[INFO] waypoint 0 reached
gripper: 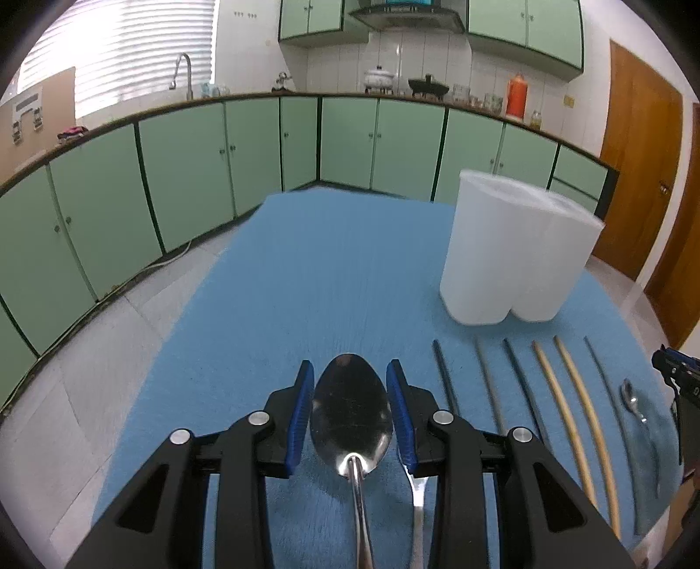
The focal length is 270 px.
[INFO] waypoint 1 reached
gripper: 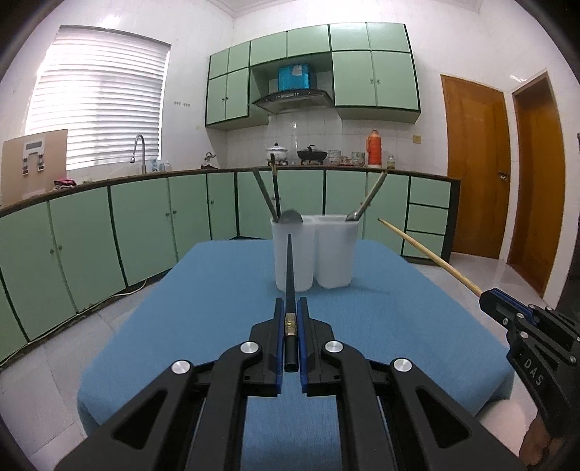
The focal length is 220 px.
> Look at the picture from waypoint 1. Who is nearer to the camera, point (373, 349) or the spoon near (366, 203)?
The closer one is point (373, 349).
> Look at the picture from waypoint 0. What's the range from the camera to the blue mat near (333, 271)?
It's about 10.8 inches away.
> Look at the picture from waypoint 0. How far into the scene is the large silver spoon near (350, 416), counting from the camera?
4.0 inches.
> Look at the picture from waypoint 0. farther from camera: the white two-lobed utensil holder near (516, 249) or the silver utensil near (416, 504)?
The white two-lobed utensil holder is the farther one.
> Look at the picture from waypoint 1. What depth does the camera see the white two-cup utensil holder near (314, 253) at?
Around 15.0 inches.
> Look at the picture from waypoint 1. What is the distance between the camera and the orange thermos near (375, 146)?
Maybe 64.9 inches.
